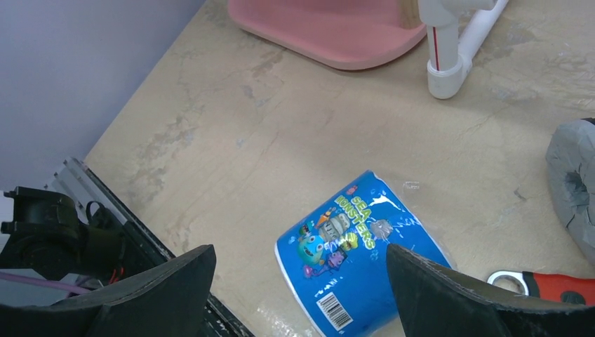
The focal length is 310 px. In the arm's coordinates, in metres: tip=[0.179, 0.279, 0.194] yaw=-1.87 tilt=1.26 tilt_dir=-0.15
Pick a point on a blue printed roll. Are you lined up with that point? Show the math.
Blue printed roll: at (331, 249)
Spot straight below the gripper: (345, 272)
Offset right in the image ≈ -0.008 m
Offset up in the image ≈ 0.016 m
Image right, in the arm's axes = (cos(yaw), sin(yaw)) = (cos(-1.87), sin(-1.87)) = (-0.295, -0.956)
Image up, in the arm's axes = (-sin(yaw), cos(yaw)) = (0.956, -0.295)
Move = offset right × image right + offset up × image up = -0.008 × (-0.295, -0.956) + 0.016 × (0.956, -0.295) = (0.018, 0.003) m
New position = tip + move = (0.179, 0.279) + (0.018, 0.003) = (0.197, 0.282) m
Distance to move = √(0.018² + 0.003²) = 0.018 m
Lined up (within 0.02 m)? 0.018 < 0.02, so yes
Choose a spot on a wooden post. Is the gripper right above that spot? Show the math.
Wooden post: at (408, 14)
Spot straight below the gripper: (345, 272)
Offset right in the image ≈ 0.084 m
Offset up in the image ≈ 0.295 m
Image right, in the arm's axes = (cos(yaw), sin(yaw)) = (cos(-1.87), sin(-1.87)) = (-0.295, -0.956)
Image up, in the arm's axes = (-sin(yaw), cos(yaw)) = (0.956, -0.295)
Move = offset right × image right + offset up × image up = 0.084 × (-0.295, -0.956) + 0.295 × (0.956, -0.295) = (0.257, -0.167) m
New position = tip + move = (0.179, 0.279) + (0.257, -0.167) = (0.436, 0.112) m
Distance to move = √(0.257² + (-0.167)²) = 0.306 m
Lined up (within 0.02 m)? 0.306 ≥ 0.02, so no
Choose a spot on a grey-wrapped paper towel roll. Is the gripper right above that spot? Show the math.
Grey-wrapped paper towel roll: at (571, 150)
Spot straight below the gripper: (345, 272)
Offset right in the image ≈ 0.162 m
Offset up in the image ≈ 0.075 m
Image right, in the arm's axes = (cos(yaw), sin(yaw)) = (cos(-1.87), sin(-1.87)) = (-0.295, -0.956)
Image up, in the arm's axes = (-sin(yaw), cos(yaw)) = (0.956, -0.295)
Move = offset right × image right + offset up × image up = 0.162 × (-0.295, -0.956) + 0.075 × (0.956, -0.295) = (0.024, -0.177) m
New position = tip + move = (0.179, 0.279) + (0.024, -0.177) = (0.203, 0.102) m
Distance to move = √(0.024² + (-0.177)²) = 0.179 m
Lined up (within 0.02 m)? 0.179 ≥ 0.02, so no
